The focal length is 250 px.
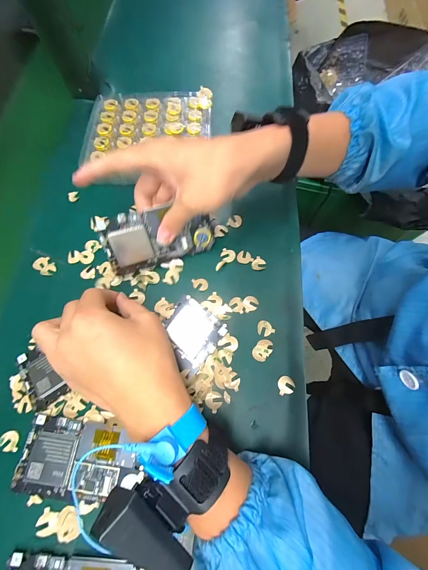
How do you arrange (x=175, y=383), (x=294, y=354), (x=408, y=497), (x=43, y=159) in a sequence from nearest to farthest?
1. (x=175, y=383)
2. (x=294, y=354)
3. (x=408, y=497)
4. (x=43, y=159)

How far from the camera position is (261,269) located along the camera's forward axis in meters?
0.315

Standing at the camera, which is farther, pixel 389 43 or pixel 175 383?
pixel 389 43

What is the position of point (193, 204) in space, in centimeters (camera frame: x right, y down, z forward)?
(-1.9, -7.7, 24.1)

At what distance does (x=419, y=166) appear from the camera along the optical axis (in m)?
0.291

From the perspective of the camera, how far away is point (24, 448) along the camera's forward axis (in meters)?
0.253

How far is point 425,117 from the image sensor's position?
0.256 meters

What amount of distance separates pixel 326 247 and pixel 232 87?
0.318 meters

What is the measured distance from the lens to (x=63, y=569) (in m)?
0.221

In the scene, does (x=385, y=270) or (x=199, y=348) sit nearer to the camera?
(x=199, y=348)

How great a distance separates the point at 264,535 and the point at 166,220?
27.2 centimetres

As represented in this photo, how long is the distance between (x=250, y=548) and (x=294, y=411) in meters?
0.118

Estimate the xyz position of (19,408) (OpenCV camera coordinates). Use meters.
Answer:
(-0.202, 0.129, 0.265)

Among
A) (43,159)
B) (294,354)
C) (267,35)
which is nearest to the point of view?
(294,354)

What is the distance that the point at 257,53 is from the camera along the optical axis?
0.440m

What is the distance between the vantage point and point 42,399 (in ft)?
0.868

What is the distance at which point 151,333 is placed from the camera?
0.731 feet

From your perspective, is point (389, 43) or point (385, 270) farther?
point (389, 43)

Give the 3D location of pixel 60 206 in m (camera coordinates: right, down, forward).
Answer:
(-0.219, -0.112, 0.362)

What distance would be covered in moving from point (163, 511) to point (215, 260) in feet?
0.786

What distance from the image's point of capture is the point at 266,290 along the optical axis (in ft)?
1.005

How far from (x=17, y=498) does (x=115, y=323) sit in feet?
0.677

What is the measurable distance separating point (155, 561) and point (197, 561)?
3.8 centimetres
